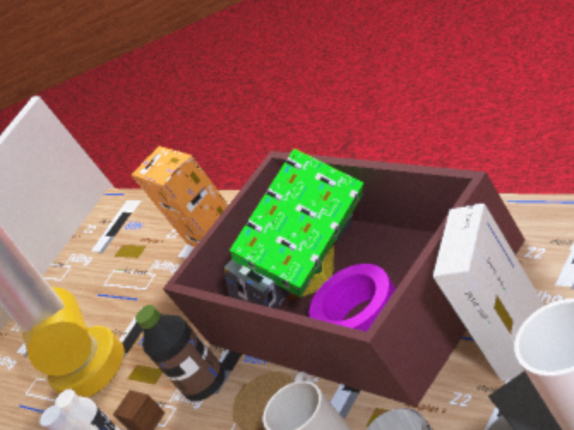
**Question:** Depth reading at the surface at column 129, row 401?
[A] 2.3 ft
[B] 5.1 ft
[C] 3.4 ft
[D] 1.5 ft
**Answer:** B

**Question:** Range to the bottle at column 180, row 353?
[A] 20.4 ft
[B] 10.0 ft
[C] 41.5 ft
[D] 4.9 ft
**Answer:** D

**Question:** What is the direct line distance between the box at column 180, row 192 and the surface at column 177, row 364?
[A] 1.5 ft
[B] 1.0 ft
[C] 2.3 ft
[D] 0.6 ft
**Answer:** B

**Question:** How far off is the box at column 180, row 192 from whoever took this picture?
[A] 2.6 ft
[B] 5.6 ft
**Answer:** B

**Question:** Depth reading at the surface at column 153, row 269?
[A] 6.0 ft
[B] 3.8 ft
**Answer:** A

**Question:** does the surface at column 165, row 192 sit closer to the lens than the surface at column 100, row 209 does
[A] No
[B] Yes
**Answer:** B

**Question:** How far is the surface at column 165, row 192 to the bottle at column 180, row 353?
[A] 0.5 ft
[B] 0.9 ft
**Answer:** B

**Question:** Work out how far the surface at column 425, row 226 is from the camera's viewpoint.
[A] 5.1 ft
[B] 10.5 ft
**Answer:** A

